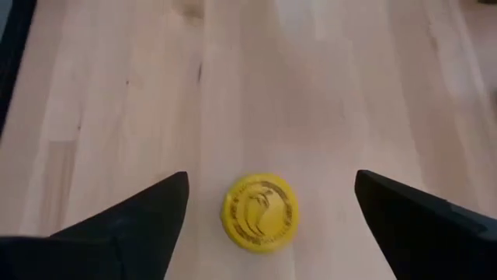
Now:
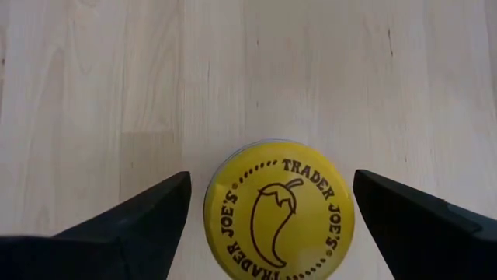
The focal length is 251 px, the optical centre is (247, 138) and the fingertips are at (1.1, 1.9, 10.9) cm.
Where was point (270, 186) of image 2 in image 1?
[255, 194]
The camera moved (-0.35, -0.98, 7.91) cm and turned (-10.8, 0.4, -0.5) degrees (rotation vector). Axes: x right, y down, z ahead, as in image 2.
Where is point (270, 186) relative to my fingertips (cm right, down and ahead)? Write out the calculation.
Same point in image 1: (255, 194)
Lens distortion: small
With the camera's turn undone = (255, 194) rotated by (10.8, -0.4, 0.5) degrees = (253, 146)
Shift in y = 146 - 186 = -40 px
Pixels from centre = 146 - 138 = 8 px
Depth = (focal length * move down - pixels from centre * move ahead) / shift = (251 * (-0.98) - 8 * 7.91) / (-40) = (-245.98 - 63.28) / (-40) = -309.26 / (-40) = 7.7 cm
Right of the camera = (x - centre x) * depth / focal length = (270 - 247) * 7.7 / 251 = 0.7 cm
Down from the camera = (y - centre y) * depth / focal length = (186 - 138) * 7.7 / 251 = 1.5 cm
Offset = (right, down, depth) - fingertips = (0.7, 1.5, 7.7) - (1.1, 1.9, 10.9) = (-0.4, -0.4, -3.2) cm
Between the fingers? maybe
